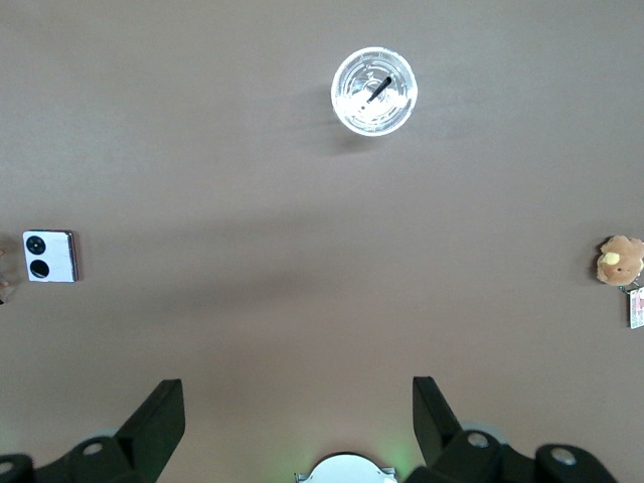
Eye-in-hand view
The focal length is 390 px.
[INFO] the spot at pixel (605,148) depth: 57.7 cm
[INFO] sensor-to-spot at pixel (104,341) distance: 67.4 cm
[INFO] distance camera to the spot at pixel (258,212): 61.6 cm
[INFO] spatial distance the spot at pixel (258,212) to the spot at pixel (104,341): 36.1 cm
